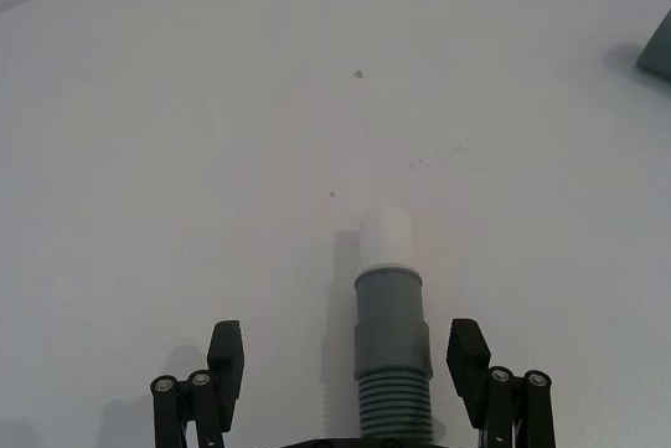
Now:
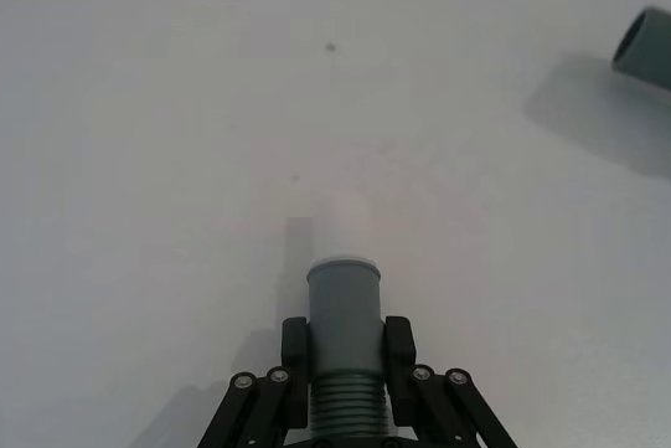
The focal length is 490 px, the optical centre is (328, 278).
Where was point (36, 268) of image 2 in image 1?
[101, 289]
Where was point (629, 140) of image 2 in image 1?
[646, 144]
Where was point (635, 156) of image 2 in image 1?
[653, 159]
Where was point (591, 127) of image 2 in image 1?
[607, 134]
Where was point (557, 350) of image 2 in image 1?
[582, 347]
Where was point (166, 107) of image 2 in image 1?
[208, 140]
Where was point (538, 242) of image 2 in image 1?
[560, 246]
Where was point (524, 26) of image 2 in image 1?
[537, 43]
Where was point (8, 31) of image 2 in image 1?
[69, 83]
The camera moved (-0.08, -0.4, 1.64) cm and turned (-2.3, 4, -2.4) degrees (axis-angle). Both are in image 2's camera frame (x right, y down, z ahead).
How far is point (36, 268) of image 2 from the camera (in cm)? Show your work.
Same point in image 1: (101, 289)
Lens distortion: small
With the camera's turn undone = (101, 289) rotated by (2.3, -4, 2.4) degrees = (58, 259)
Disparity in x = 58 - 36 = 22 px
Pixels from centre = 58 - 328 = -270 px
Depth = (focal length * move right - pixels from centre * move ahead) / disparity = (490 * (-0.08) - (-270) * 1.64) / 22 = (-39.2 - (-442.8)) / 22 = 403.6 / 22 = 18.3 cm
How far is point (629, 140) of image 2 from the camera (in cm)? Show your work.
Same point in image 1: (646, 144)
Lens distortion: small
With the camera's turn undone = (646, 144) rotated by (2.3, -4, 2.4) degrees = (608, 141)
Disparity in x = 608 - 629 = -21 px
Pixels from centre = 608 - 328 = 280 px
Depth = (focal length * move right - pixels from centre * move ahead) / disparity = (490 * (-0.08) - 280 * 1.64) / (-21) = (-39.2 - 459.2) / (-21) = -498.4 / (-21) = 23.7 cm
